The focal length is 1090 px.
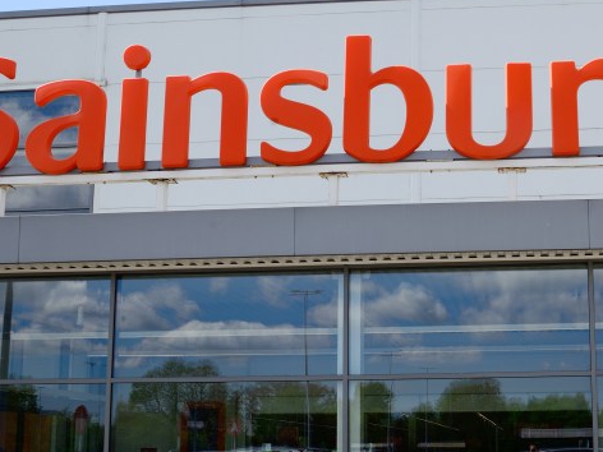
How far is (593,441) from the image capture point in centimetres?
1059

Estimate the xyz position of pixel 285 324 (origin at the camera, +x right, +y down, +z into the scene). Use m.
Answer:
(-0.16, 1.03, 11.35)

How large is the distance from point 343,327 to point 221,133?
238cm

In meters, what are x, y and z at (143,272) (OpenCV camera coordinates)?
(-1.67, 0.50, 11.66)

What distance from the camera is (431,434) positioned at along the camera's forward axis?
10.8 m

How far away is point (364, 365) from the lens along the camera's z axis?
11.1 meters

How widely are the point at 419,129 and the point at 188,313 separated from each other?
10.2 ft

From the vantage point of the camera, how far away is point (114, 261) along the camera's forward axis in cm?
1123

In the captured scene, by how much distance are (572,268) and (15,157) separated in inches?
366

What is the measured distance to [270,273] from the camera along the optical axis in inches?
451

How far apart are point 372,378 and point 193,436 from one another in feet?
6.40

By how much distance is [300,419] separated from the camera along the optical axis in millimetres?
11120

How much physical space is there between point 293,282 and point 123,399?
215 cm

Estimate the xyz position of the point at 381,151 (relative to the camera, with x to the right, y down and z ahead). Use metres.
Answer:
(0.81, -0.76, 11.00)

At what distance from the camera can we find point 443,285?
36.7ft

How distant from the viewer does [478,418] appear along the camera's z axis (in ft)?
35.5

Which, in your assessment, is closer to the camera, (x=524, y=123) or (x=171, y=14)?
(x=524, y=123)

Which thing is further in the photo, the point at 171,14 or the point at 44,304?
the point at 171,14

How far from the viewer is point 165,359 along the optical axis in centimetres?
1152

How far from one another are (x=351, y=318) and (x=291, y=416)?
118 cm
